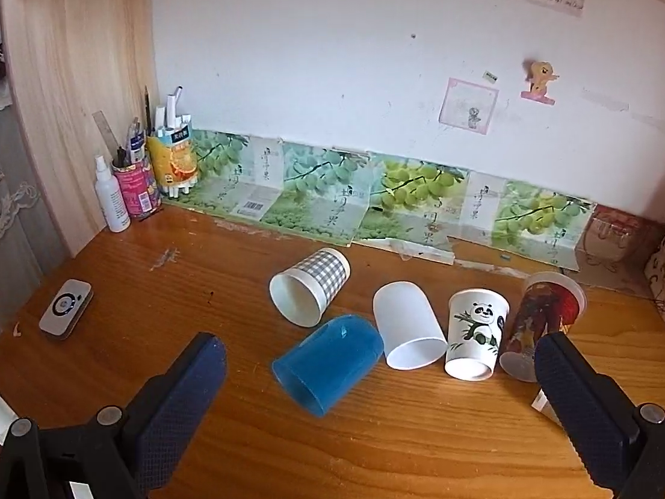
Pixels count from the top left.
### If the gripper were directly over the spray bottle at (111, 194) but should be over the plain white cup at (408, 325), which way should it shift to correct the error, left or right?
right

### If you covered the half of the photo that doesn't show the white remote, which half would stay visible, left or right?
left

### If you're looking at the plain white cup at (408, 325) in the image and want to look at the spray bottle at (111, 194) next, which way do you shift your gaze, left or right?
left

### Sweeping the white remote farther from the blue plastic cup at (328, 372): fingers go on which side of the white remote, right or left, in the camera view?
right

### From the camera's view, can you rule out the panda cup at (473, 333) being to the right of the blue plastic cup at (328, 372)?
no

